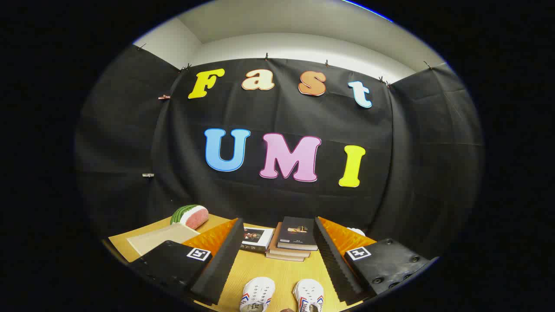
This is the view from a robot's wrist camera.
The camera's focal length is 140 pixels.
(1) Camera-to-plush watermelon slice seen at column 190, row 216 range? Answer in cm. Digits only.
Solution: 56.4
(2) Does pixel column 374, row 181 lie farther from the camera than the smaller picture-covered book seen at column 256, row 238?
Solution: Yep
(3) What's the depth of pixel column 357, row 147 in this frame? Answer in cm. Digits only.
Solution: 87.3
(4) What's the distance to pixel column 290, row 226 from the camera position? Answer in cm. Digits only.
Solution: 60.5
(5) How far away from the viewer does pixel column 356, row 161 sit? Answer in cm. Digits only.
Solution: 87.7
